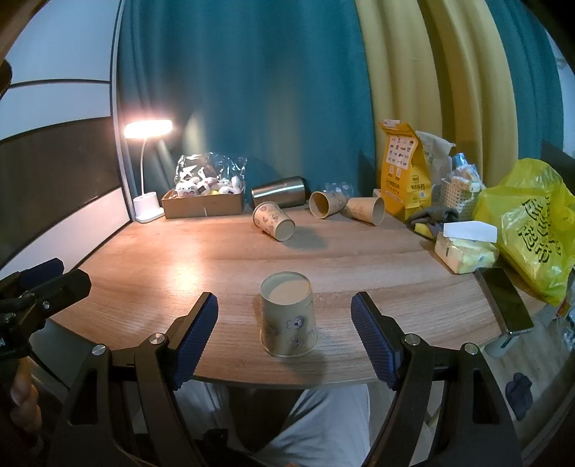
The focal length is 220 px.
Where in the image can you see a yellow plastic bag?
(532, 230)

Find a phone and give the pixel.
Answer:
(506, 300)

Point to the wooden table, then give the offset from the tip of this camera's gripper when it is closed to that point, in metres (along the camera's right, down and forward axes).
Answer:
[216,258], offset (-0.139, 0.011, 0.291)

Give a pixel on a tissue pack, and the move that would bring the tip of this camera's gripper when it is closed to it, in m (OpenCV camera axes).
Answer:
(467, 247), offset (0.325, -0.013, 0.172)

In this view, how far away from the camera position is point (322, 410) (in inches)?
11.00

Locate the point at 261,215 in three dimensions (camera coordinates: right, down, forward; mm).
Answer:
(-55, -42, 483)

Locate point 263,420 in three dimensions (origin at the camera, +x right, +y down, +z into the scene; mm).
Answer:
(-44, 369, 323)

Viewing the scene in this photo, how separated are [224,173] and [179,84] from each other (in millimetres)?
341

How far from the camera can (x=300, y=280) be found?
0.230m

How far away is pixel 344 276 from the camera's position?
1.164 feet

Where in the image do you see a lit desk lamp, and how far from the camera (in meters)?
[148,129], 0.496 meters

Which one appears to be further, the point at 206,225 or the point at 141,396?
the point at 206,225

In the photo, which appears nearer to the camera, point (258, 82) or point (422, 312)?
point (422, 312)

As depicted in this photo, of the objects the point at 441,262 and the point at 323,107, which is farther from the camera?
the point at 323,107

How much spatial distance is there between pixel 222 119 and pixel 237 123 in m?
0.051

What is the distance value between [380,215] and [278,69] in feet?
1.691

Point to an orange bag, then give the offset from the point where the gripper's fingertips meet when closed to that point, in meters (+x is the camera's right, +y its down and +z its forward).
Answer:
(404, 172), offset (0.291, -0.191, 0.350)

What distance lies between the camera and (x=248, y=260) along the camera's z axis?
0.413 m

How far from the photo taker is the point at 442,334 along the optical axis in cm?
21.6

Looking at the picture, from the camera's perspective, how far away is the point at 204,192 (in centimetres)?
60.3

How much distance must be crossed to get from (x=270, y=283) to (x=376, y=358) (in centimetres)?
15.9

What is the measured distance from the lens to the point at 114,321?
25.3 cm

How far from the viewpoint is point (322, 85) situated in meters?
0.552
